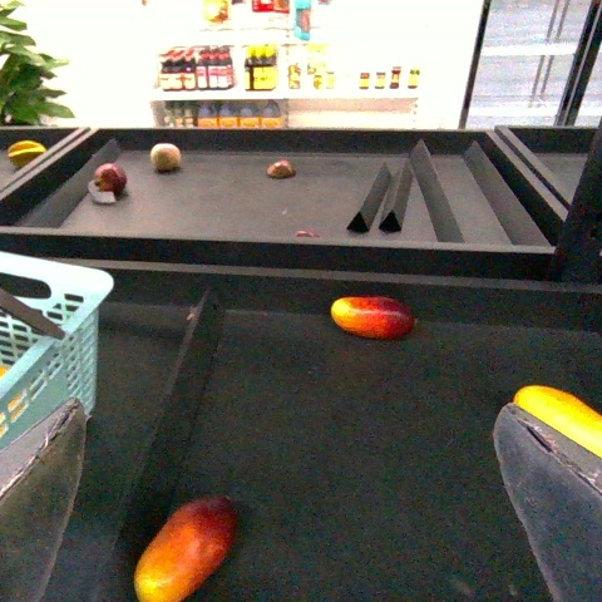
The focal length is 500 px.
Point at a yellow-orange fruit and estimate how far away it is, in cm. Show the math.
Position in the image: (193, 542)
Opposite edges: (159, 531), (212, 571)
Span in the image = √((212 − 159)² + (571 − 531)²) = 66 px
Actual span ≈ 6.1 cm
Depth = focal length × actual span / span in the image = 500 × 6.1 / 66 = 46.2 cm
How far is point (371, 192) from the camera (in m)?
1.201
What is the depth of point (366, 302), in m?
0.774
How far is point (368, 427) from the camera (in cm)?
62.8
